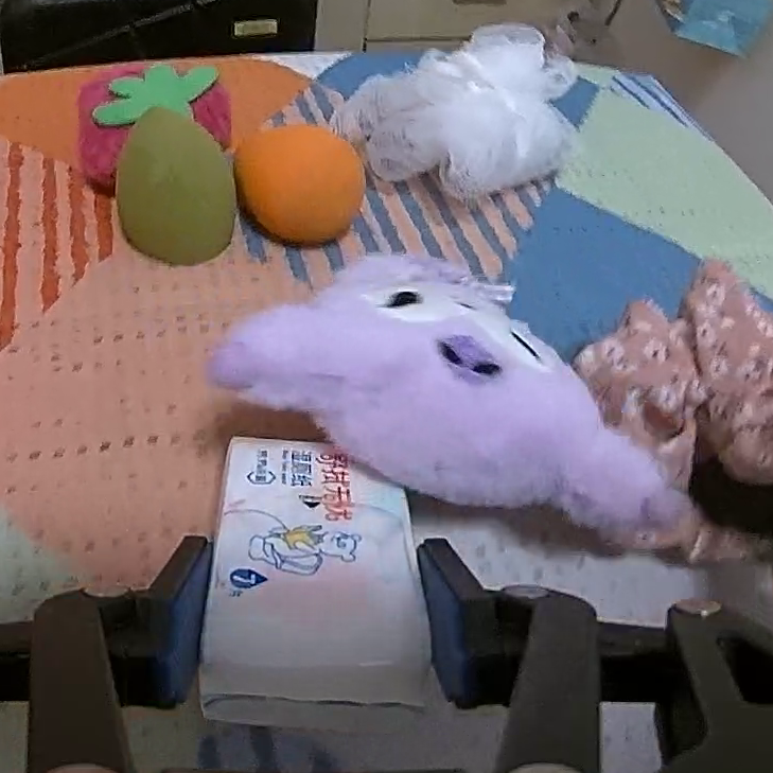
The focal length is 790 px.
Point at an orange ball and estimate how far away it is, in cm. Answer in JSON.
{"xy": [296, 174], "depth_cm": 26.0}
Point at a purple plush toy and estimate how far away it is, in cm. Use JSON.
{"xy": [407, 361], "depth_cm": 16.6}
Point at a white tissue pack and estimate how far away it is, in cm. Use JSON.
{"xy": [313, 609], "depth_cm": 13.9}
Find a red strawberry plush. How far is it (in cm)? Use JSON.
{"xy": [107, 106], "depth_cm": 26.3}
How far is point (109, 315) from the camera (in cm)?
24.8
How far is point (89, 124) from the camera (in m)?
0.268
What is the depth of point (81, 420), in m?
0.221
